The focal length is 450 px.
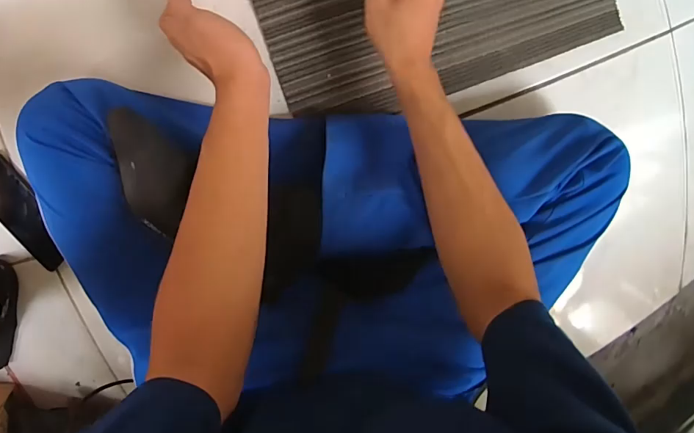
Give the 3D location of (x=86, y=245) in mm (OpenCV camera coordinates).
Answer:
(-246, 36, 382)

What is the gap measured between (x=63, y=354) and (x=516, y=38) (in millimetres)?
772

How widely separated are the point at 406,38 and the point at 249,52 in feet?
0.469

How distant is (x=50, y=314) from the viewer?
0.537 m

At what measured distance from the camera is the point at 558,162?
0.443 m

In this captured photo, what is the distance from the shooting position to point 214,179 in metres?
0.330

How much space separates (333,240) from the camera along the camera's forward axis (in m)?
0.438

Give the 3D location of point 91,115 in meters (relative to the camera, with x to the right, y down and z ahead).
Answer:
(-0.224, -0.086, 0.343)

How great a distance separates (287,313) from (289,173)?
144mm

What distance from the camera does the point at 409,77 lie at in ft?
1.283

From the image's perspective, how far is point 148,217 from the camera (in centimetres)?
36.1

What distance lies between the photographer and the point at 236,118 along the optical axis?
0.335 metres

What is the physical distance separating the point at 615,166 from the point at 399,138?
0.849ft

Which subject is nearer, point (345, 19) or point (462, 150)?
point (462, 150)

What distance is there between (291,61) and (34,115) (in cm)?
27.7

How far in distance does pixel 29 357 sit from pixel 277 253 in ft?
1.561

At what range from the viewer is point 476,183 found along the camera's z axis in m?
0.389

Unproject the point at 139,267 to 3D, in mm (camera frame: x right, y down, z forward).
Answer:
(-191, 54, 392)

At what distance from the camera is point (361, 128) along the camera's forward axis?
475 millimetres
